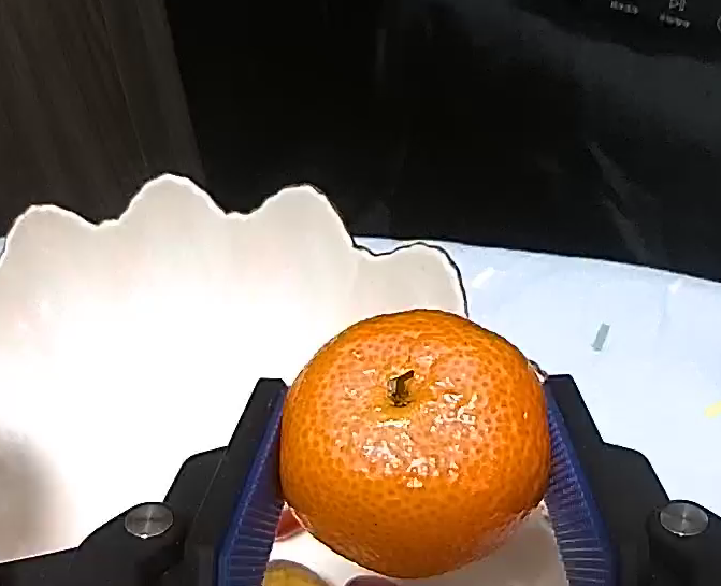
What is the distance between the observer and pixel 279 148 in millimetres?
560

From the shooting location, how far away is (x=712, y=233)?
35.8 centimetres

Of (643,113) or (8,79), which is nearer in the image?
(643,113)

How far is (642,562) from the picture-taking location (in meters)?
0.068

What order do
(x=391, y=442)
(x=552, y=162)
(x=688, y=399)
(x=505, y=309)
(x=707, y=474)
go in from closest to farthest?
1. (x=391, y=442)
2. (x=707, y=474)
3. (x=688, y=399)
4. (x=505, y=309)
5. (x=552, y=162)

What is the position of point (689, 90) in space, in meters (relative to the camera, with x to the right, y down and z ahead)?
(0.174, -0.105, 0.308)

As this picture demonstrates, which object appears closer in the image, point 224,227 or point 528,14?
point 224,227

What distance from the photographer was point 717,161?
0.325 meters

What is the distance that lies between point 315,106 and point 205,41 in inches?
4.76

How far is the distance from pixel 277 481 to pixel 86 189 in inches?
21.98

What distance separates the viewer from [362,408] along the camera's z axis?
9.8 cm

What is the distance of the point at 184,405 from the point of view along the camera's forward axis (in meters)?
0.267

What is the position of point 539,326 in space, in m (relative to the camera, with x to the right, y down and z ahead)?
(0.080, 0.016, 0.290)

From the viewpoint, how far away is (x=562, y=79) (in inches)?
13.91

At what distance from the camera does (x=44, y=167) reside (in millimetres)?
536

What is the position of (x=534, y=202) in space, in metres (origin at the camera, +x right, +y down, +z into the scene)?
(0.117, -0.060, 0.431)

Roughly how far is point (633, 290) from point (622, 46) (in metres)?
0.132

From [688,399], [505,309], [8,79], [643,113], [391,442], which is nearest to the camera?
[391,442]

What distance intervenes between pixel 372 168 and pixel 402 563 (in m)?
0.432

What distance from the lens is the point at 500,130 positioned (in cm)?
40.6

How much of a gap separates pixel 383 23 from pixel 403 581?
33.3 centimetres

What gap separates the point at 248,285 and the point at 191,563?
197mm

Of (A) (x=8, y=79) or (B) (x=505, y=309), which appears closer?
(B) (x=505, y=309)
